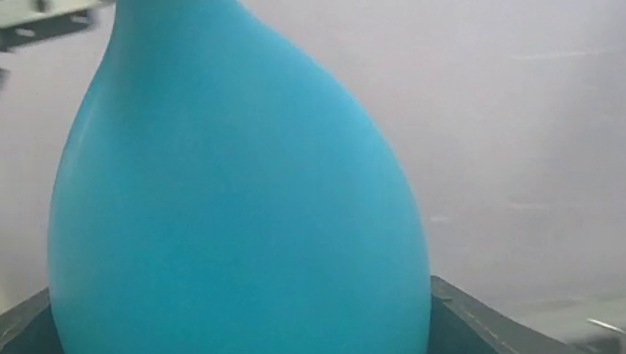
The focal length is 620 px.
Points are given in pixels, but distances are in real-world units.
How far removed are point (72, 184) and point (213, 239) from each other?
0.024 meters

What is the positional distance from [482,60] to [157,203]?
0.628 meters

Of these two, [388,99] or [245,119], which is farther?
[388,99]

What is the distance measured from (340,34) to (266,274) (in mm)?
569

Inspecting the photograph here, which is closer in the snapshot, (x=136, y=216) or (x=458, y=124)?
(x=136, y=216)

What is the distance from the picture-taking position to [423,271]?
0.111 m

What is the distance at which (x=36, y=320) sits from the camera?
10.8 cm

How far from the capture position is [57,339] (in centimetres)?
11.8

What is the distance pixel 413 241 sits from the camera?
4.20 inches

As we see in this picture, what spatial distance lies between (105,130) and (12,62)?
1.977ft

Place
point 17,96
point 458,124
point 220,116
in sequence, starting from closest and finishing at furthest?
point 220,116, point 17,96, point 458,124

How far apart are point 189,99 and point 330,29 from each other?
566 mm

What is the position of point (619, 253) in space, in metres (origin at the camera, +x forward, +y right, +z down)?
(0.832, 0.395, 0.100)

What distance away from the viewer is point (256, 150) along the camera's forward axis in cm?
8.6

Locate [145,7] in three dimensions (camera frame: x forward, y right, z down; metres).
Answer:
(0.081, -0.022, -0.022)

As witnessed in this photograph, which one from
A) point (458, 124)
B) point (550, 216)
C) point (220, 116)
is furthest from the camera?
point (550, 216)

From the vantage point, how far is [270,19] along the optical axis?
61.9cm

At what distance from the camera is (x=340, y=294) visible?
94 millimetres

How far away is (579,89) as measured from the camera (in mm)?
700

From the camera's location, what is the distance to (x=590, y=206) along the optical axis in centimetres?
78.6

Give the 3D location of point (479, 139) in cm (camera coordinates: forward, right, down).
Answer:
(71.9, 18.5, -4.2)

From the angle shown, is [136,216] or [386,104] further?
[386,104]

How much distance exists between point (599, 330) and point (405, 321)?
753mm
